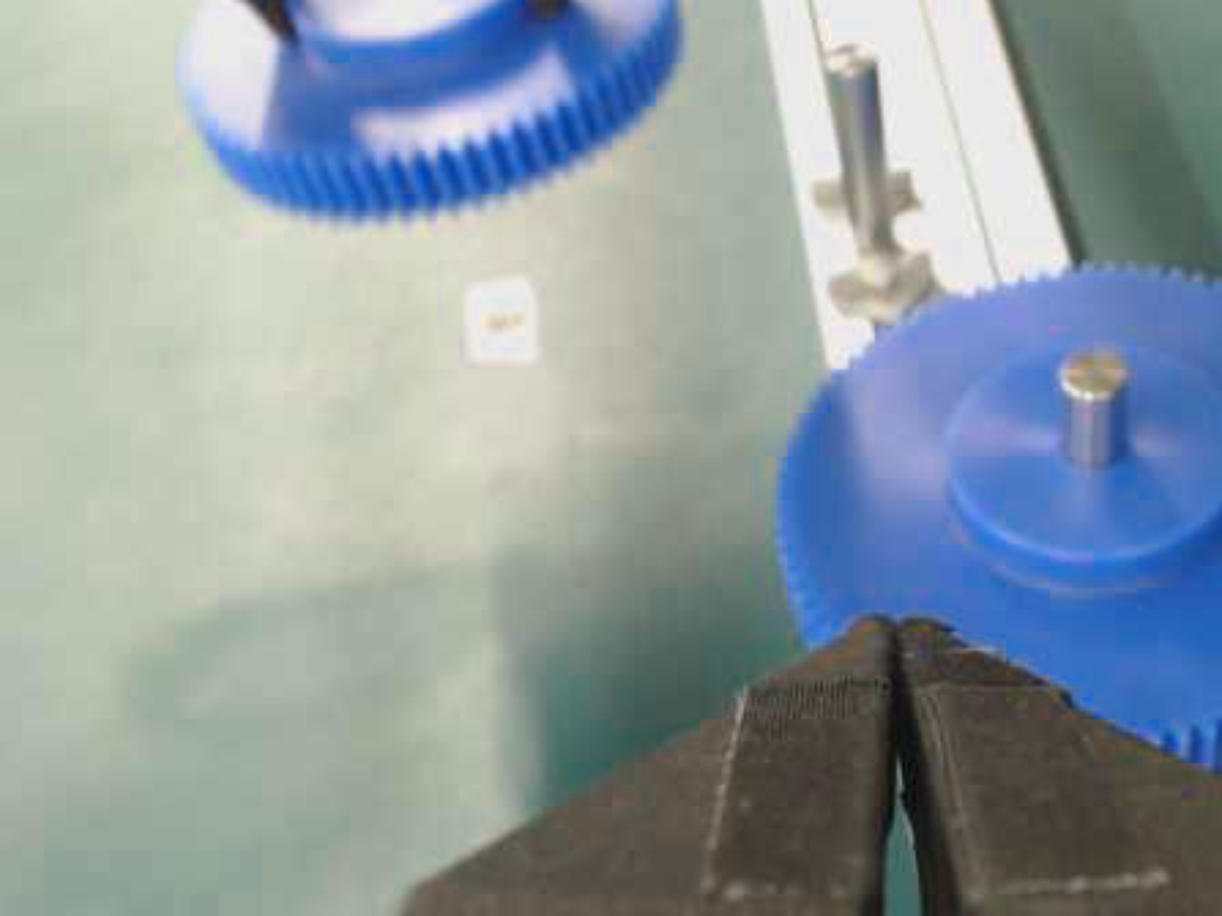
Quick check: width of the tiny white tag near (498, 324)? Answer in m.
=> I'd put it at 0.020 meters.
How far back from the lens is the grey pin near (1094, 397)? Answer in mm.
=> I'd say 305 millimeters.
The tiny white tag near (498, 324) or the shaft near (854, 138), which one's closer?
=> The shaft, by the look of it.
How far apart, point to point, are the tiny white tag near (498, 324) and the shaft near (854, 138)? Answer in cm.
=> Roughly 11.9 centimeters in a straight line.
